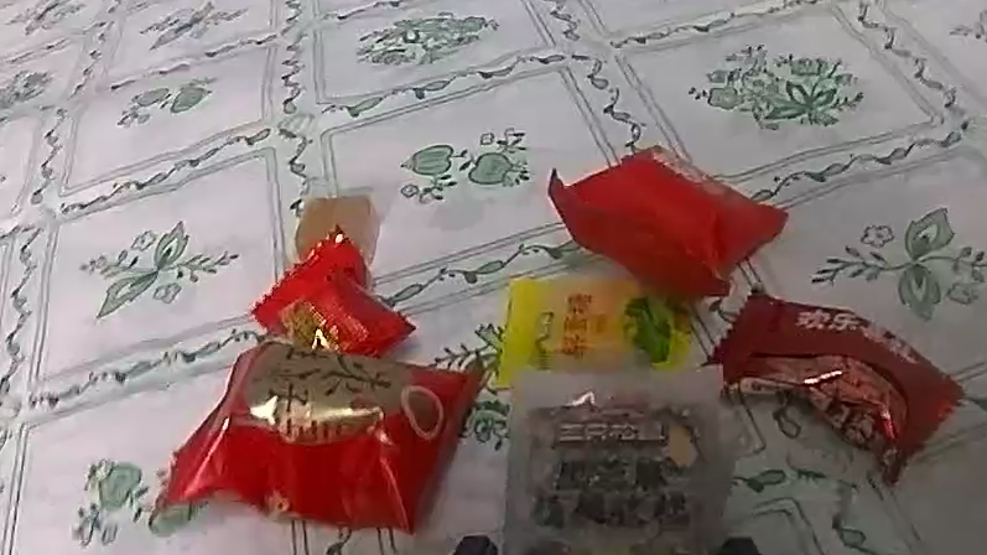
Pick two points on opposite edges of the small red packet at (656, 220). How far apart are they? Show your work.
Actual size ≈ 2.9 cm
Opposite edges: (631, 273), (684, 165)
Size in pixels = √((684 − 631)² + (273 − 165)²) = 120 px
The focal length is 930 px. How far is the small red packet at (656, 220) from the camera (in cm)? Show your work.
Depth = focal length × actual size / size in pixels = 930 × 2.9 / 120 = 22.5 cm
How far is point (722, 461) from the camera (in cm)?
16.3
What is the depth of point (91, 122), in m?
0.326
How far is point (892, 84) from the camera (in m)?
0.286
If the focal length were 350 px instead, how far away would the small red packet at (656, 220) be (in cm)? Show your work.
Depth = focal length × actual size / size in pixels = 350 × 2.9 / 120 = 8.5 cm
